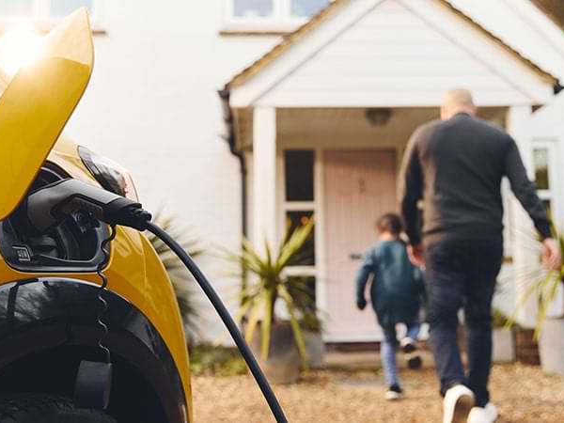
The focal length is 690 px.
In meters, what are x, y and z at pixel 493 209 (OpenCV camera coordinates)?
(1.09, -0.01, 3.53)

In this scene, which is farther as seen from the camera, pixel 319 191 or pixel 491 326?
pixel 319 191

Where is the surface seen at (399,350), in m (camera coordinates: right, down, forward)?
(1.24, 1.47, 7.29)

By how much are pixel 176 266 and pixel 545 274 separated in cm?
382

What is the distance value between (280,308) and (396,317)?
97.5 inches

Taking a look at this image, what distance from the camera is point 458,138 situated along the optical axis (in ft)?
11.7

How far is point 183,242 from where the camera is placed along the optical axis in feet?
26.3

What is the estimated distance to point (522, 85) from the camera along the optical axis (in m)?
6.52

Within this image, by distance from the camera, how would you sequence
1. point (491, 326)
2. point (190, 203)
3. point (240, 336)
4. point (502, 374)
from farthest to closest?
1. point (190, 203)
2. point (502, 374)
3. point (491, 326)
4. point (240, 336)

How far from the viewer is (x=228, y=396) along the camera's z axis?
17.2 feet

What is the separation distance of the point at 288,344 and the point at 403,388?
0.98 metres

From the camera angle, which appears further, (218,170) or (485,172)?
(218,170)

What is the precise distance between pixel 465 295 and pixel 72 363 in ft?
8.69

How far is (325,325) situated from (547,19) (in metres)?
4.47

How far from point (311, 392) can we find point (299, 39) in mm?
3189

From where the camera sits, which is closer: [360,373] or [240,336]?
[240,336]

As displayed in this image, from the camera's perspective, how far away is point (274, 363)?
558 centimetres

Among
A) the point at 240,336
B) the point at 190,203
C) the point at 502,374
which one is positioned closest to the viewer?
the point at 240,336

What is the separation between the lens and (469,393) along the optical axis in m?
3.24

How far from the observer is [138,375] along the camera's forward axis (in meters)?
1.32

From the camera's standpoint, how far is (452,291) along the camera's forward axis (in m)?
3.44

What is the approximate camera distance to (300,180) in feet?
27.8

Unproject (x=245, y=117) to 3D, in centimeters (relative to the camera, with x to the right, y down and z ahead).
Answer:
(-37, -97, 715)
